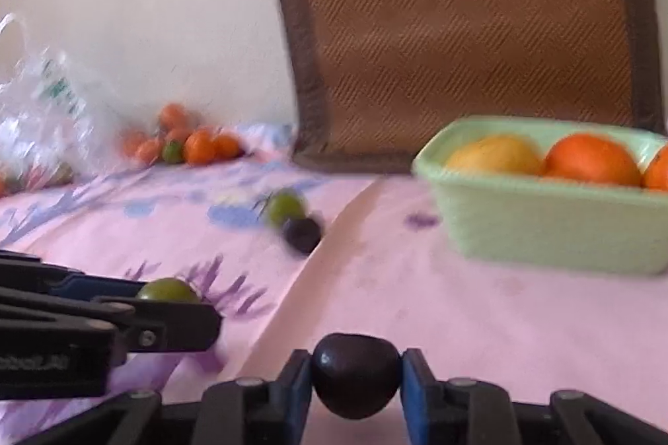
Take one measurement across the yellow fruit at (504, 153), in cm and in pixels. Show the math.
Physical size ≈ 5.0 cm
Endpoints: (454, 151), (542, 156)
Size in the image = √((542 − 454)² + (156 − 151)²) = 88 px
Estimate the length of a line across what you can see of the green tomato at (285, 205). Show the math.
Physical size ≈ 2.6 cm
Endpoints: (265, 216), (301, 198)
Size in the image = √((301 − 265)² + (216 − 198)²) = 40 px
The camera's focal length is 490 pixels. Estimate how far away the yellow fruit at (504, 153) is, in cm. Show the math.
Distance from the camera = focal length × physical size / size in the image = 490 × 5.0 / 88 = 27.8 cm
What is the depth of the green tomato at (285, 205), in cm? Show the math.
Distance from the camera = focal length × physical size / size in the image = 490 × 2.6 / 40 = 31.9 cm
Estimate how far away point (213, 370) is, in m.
0.202
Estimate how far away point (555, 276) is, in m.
0.249
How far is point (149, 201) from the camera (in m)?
0.402
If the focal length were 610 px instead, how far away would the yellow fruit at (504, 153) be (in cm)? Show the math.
Distance from the camera = focal length × physical size / size in the image = 610 × 5.0 / 88 = 34.7 cm
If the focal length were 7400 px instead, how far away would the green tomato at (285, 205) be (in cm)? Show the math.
Distance from the camera = focal length × physical size / size in the image = 7400 × 2.6 / 40 = 481.0 cm
